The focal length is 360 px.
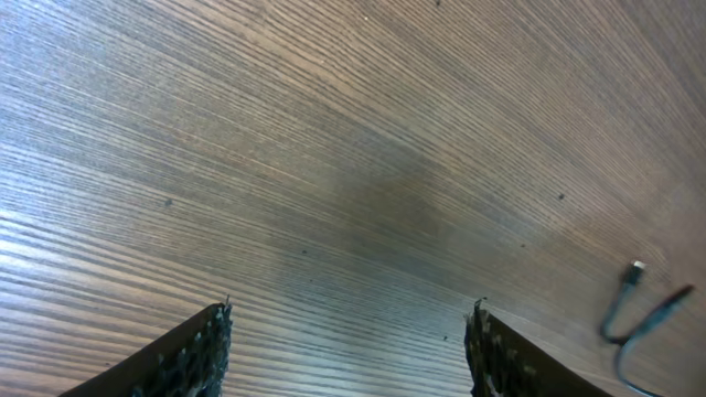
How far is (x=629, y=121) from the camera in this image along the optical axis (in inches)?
11.24

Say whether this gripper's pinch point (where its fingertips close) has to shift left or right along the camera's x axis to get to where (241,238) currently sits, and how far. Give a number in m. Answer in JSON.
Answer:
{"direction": "left", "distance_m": 0.066}

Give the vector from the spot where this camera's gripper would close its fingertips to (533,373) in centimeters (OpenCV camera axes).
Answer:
(3.3, -0.3, -3.2)

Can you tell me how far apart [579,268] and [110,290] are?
0.37 metres

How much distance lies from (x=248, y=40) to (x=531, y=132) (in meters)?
0.20

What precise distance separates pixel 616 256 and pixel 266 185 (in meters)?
0.34

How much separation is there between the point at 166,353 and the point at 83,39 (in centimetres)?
16.0

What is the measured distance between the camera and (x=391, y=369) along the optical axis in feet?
0.97

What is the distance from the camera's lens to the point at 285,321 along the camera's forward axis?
24.5cm

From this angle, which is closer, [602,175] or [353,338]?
[353,338]

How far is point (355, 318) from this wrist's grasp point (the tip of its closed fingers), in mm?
178

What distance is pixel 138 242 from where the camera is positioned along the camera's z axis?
0.641 feet

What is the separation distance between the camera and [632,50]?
0.853ft

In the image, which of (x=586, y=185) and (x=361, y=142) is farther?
(x=586, y=185)

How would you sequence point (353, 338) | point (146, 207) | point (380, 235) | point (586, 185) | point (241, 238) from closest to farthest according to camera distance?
point (146, 207), point (241, 238), point (380, 235), point (353, 338), point (586, 185)

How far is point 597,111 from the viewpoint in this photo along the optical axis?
0.886 feet

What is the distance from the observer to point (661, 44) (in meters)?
0.27

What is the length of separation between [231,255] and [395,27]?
0.16m

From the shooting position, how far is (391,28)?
0.652ft

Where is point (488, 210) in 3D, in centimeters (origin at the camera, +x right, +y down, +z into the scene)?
(10.1, 0.8, 26.9)

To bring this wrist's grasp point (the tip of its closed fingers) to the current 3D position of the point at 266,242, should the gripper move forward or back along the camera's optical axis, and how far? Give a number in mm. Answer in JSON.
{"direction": "forward", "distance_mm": 125}

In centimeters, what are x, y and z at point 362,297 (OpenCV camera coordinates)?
(0.6, 7.1, 26.0)

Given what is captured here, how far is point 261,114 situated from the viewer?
0.632 ft

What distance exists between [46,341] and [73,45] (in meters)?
0.16

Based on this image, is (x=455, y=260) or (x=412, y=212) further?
(x=455, y=260)

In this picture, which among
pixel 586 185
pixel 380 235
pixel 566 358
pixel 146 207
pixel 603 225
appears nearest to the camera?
pixel 146 207

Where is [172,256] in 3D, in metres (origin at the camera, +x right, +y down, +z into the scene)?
(-0.104, 0.033, 0.204)
